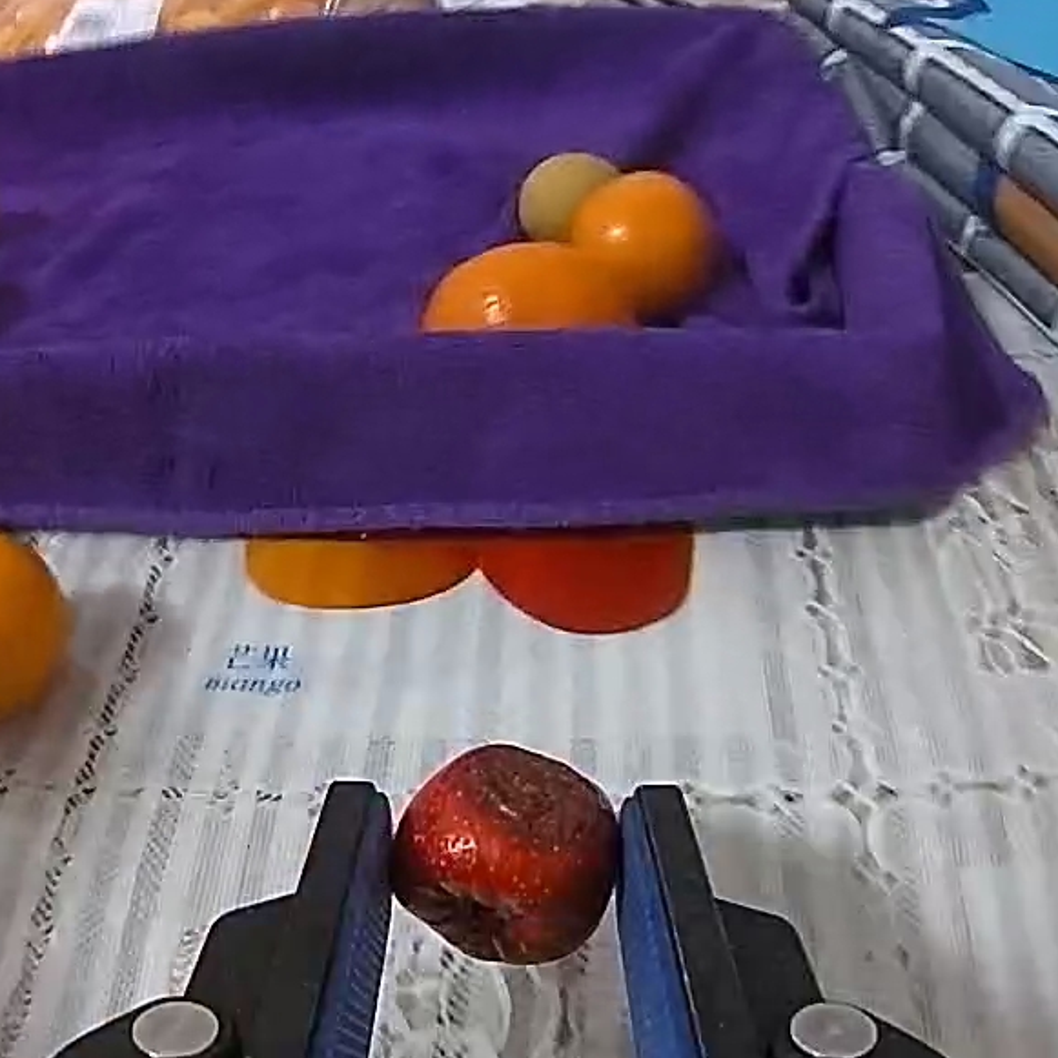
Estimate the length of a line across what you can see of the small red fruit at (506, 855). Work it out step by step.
Actual size: about 2.3 cm
Edge pixels: (464, 954), (549, 757)
Apparent size = sqrt((549 - 464)^2 + (954 - 757)^2) = 215 px
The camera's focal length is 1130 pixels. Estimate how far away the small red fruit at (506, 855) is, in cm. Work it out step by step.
Distance = focal length * actual size / apparent size = 1130 * 2.3 / 215 = 12.1 cm
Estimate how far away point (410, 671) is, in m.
0.188
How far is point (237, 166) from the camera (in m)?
0.334
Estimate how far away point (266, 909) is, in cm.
9.5
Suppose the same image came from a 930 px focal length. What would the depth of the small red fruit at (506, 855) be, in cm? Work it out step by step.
Distance = focal length * actual size / apparent size = 930 * 2.3 / 215 = 9.9 cm
